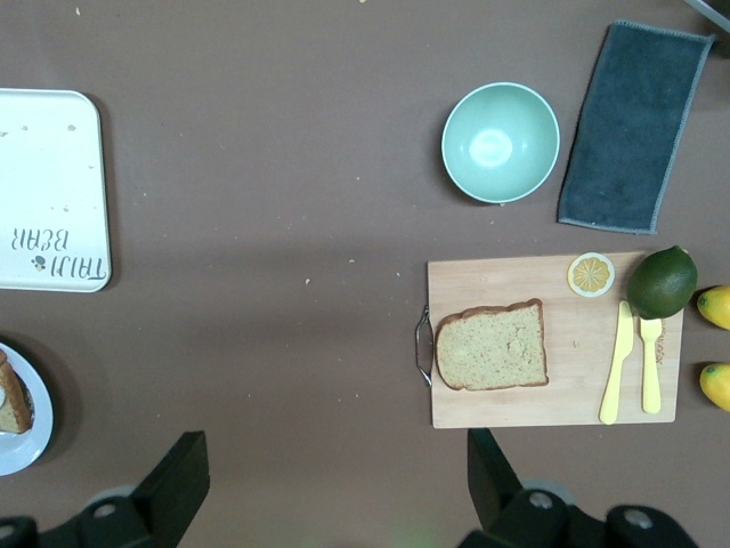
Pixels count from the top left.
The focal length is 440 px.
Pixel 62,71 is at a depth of 56.3 centimetres.
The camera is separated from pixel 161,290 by 61.3 centimetres.
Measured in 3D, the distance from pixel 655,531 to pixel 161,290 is 62.8 centimetres.
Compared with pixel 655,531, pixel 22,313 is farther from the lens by 54.1 centimetres.
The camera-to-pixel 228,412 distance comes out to 64.3 centimetres.
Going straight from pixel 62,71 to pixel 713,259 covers 87.1 centimetres.
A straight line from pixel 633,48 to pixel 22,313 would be 88.1 centimetres long.
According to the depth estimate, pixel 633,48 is 51.3 centimetres from the camera.
